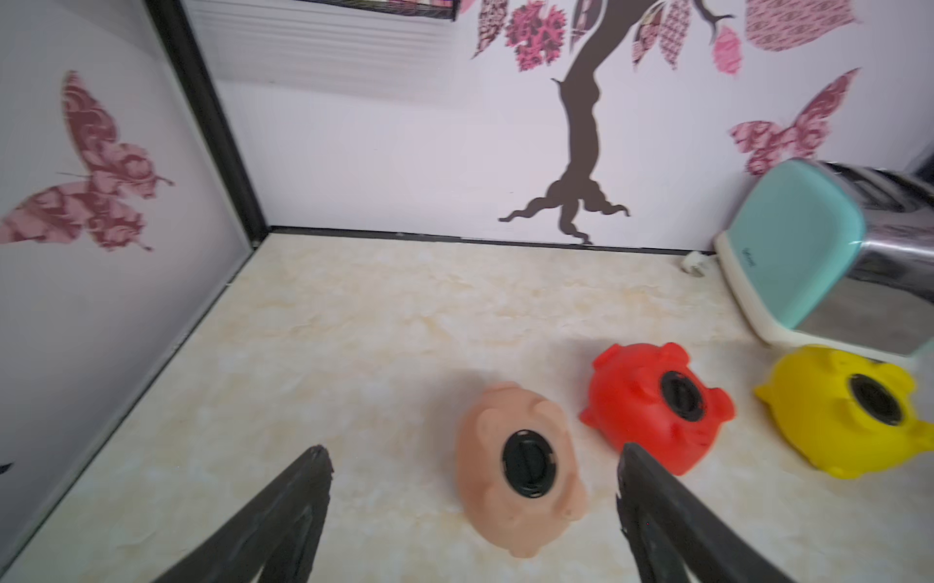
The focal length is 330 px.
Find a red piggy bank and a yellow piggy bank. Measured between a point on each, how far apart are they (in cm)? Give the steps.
Red piggy bank: pixel (653, 405), depth ≈ 29.5 cm
Yellow piggy bank: pixel (844, 416), depth ≈ 31.1 cm
Difference in the image plane ≈ 19.2 cm
Depth difference = 31.1 - 29.5 = 1.6 cm
Total distance = √(difference in the image plane² + depth difference²) = √(19.2² + 1.6²) = 19.3 cm
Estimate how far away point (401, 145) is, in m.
0.541
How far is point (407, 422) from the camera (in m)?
0.362
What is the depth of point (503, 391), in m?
0.292
